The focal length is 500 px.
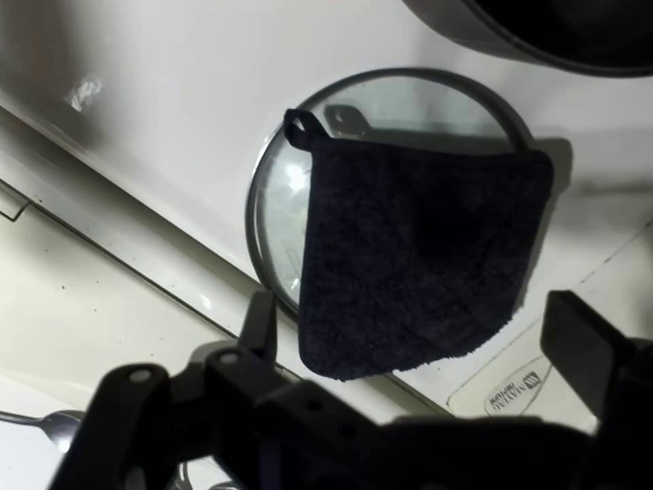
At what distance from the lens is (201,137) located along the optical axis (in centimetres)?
30.1

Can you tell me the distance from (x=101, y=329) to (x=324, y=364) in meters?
0.156

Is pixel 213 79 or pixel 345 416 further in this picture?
pixel 213 79

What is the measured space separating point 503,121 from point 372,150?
10.6 cm

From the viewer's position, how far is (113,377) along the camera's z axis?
10.6 cm

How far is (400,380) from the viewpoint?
405 mm

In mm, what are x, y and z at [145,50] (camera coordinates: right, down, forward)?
(-102, -109, 279)

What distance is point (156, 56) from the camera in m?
0.281

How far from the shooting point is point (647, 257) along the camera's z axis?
35.9 cm

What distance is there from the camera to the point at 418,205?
26.1 cm

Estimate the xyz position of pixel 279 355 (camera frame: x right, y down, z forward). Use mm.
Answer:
(-35, 82, 369)

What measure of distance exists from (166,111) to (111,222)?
0.082m

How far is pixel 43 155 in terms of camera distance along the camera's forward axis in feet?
0.982

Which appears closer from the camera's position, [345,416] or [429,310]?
[345,416]

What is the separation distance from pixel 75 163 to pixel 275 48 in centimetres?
14.0

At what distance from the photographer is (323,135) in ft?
0.873

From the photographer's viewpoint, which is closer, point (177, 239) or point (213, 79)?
point (213, 79)

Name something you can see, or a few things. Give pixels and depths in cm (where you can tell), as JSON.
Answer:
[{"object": "clear glass lid", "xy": [417, 102]}, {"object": "dark cloth", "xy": [417, 258], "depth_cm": 27.2}]
